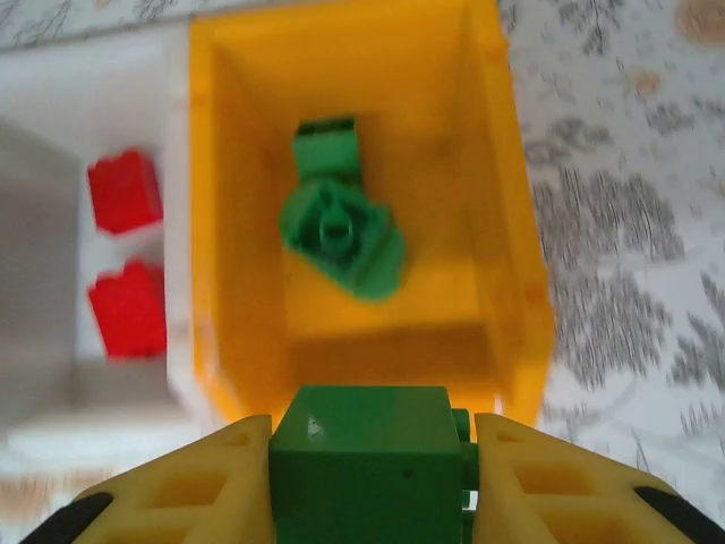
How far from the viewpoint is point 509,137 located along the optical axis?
153 millimetres

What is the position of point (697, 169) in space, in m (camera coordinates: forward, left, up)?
(0.218, -0.165, 0.051)

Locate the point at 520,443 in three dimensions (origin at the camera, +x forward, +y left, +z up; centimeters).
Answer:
(7.8, -2.7, -3.0)

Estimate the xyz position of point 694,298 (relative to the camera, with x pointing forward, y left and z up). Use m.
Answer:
(0.208, -0.157, -0.013)

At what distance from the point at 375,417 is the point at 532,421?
0.098m

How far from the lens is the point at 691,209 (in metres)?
0.215

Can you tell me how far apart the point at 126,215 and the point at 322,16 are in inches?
5.71

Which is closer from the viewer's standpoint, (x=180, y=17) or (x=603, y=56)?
(x=603, y=56)

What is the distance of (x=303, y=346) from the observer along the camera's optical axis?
0.224m

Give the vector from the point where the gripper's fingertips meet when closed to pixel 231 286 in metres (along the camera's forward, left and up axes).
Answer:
(0.075, 0.052, 0.030)

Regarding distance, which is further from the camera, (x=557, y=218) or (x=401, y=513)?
(x=557, y=218)

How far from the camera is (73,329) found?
0.240 metres

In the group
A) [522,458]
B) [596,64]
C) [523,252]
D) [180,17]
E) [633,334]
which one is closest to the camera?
[522,458]

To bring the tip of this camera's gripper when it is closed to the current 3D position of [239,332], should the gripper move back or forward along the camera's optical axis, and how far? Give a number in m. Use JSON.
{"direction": "forward", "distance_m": 0.077}

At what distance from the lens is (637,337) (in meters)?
0.209

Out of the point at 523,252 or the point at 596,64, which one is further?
the point at 596,64

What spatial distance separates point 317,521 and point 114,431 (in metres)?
0.147

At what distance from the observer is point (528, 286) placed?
14.4 cm

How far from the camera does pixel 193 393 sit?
0.158 meters

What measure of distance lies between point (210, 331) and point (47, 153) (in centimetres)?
16.3

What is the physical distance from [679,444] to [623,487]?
7.01 inches

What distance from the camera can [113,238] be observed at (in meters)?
0.250

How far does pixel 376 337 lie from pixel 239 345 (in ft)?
0.247

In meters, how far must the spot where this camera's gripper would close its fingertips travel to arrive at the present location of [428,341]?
0.129

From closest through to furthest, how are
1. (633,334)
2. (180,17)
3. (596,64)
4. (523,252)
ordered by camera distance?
(523,252) < (633,334) < (596,64) < (180,17)

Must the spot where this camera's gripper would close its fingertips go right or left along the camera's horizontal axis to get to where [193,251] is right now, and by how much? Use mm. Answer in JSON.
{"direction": "left", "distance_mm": 63}

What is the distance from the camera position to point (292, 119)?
22.4 cm
